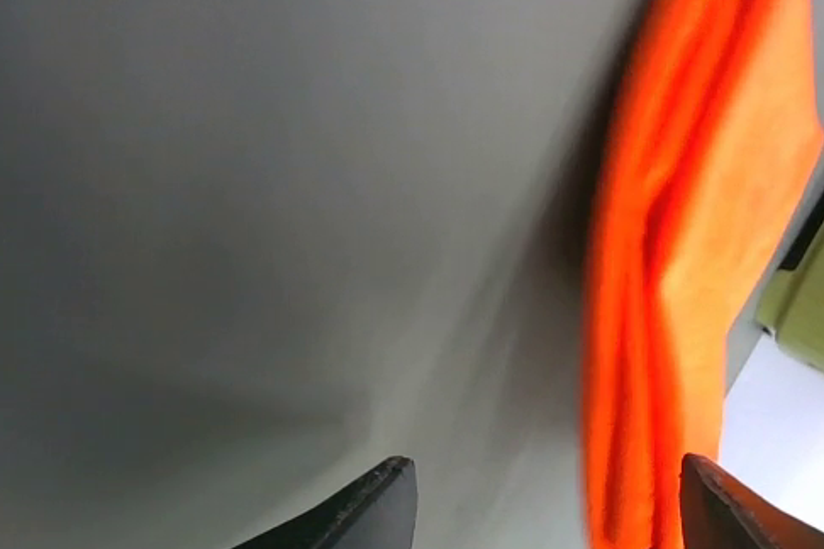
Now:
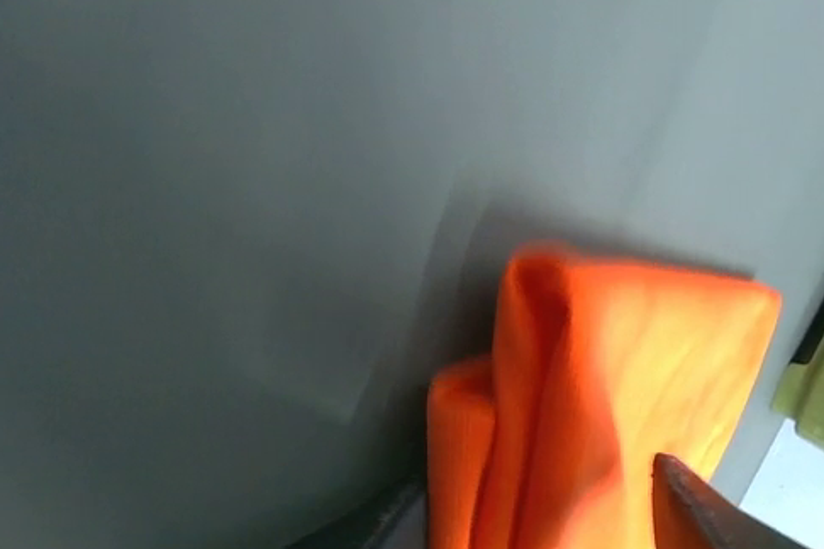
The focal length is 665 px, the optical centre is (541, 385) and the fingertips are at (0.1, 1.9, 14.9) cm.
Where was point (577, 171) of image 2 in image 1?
out of view
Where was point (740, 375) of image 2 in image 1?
[788, 191]
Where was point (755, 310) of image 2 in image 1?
[807, 131]
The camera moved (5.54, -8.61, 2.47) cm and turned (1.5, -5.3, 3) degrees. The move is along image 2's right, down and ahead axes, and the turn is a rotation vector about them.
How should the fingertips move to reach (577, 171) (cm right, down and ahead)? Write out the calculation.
Match in image 1: out of view, so can't triangulate
Estimated depth ≈ 14.3 cm
Right of the camera = (x − centre x) × depth / focal length = (577 − 541) × 14.3 / 665 = 0.8 cm
Down from the camera = (y − centre y) × depth / focal length = (171 − 385) × 14.3 / 665 = -4.6 cm
From the fingertips = (right, down, depth) − fingertips = (0.8, -4.6, 14.3) − (0.1, 1.9, 14.9) = (0.7, -6.5, -0.6) cm
Between the fingers? no
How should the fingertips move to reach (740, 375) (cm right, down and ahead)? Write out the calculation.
Match in image 1: (788, 191)
Lens distortion: small
Without the rotation = (788, 191) rotated by (-1.5, 5.3, -3) degrees = (848, 188)
Shift in y = 188 − 375 = -187 px
Pixels from centre = 188 − 385 = -197 px
Depth = (focal length × move down − pixels from centre × move ahead) / shift = (665 × (-8.61) − (-197) × 2.47) / (-187) = (-5725.65 − (-486.59)) / (-187) = -5239.06 / (-187) = 28.0 cm
Right of the camera = (x − centre x) × depth / focal length = (740 − 541) × 28.0 / 665 = 8.4 cm
Down from the camera = (y − centre y) × depth / focal length = (375 − 385) × 28.0 / 665 = -0.4 cm
From the fingertips = (right, down, depth) − fingertips = (8.4, -0.4, 28.0) − (0.1, 1.9, 14.9) = (8.3, -2.3, 13.1) cm
Between the fingers? no
